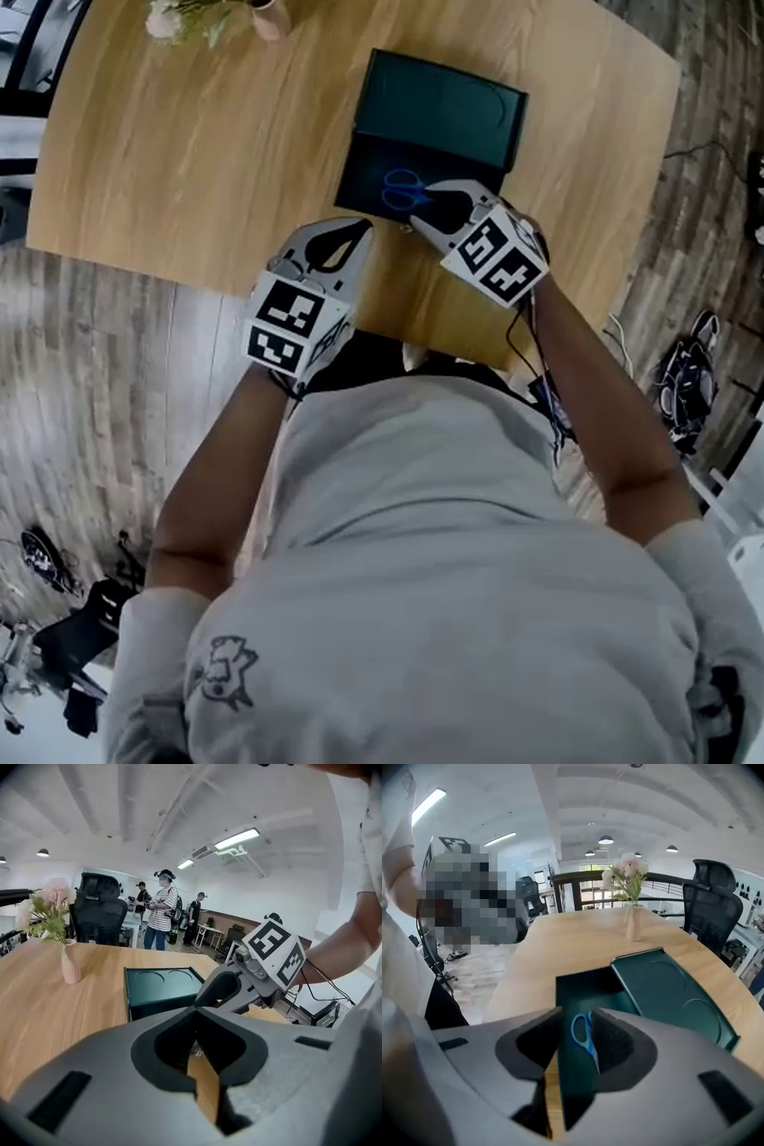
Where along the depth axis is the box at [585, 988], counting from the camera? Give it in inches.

Estimated at 9.5 inches.

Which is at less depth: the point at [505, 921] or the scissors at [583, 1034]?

The point at [505, 921], it seems.

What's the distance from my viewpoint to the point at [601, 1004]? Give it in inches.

About 8.7 inches.

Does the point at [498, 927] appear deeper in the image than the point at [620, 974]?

Nope.

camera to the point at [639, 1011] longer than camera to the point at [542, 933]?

Nope.

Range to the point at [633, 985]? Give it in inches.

The camera is 6.8 inches from the point at [633, 985].

